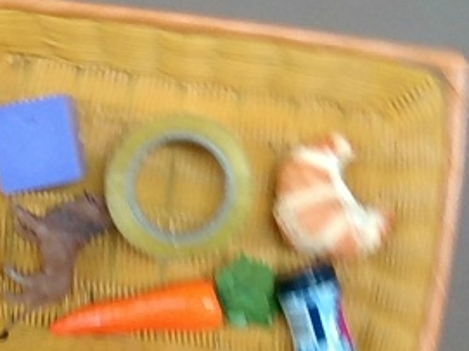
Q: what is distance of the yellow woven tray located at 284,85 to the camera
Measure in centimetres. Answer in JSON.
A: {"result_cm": 51.6}
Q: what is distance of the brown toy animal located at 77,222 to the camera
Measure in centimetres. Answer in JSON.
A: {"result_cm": 53.0}
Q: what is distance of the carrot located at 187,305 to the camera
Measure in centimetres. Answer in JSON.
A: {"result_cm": 52.8}
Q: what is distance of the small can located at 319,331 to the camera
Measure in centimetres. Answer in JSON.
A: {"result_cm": 51.6}
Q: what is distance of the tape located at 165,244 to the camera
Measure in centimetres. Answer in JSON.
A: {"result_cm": 53.1}
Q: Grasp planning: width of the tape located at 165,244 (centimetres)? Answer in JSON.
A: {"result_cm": 11.1}
